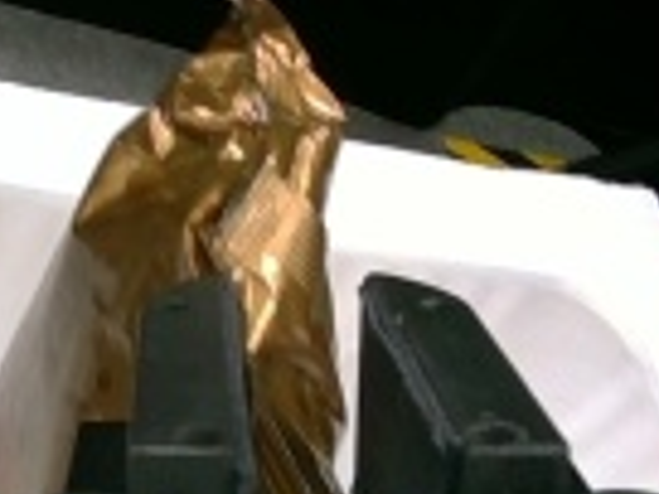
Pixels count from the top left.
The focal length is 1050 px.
From the camera, how far is pixel column 462, row 200? Looks like 0.44 m.
Depth estimate for pixel column 109, row 65, please. About 1.22 m from the camera.
What is the true 3D distance from pixel column 186, row 7 to pixel column 94, row 26? ~0.11 m
Estimate how far pixel column 16, row 259 lies from pixel column 438, row 273 in the physical scene. Close to 0.11 m.
Quick one: depth of pixel column 60, row 31? Approximately 1.22 m.
What depth does the camera see pixel column 186, row 7 at? Maybe 1.23 m.
Pixel column 94, row 26 and pixel column 438, row 273: which is further from the camera? It would be pixel column 94, row 26.
What's the distance to pixel column 16, row 259 from the camera position? Approximately 0.24 m.
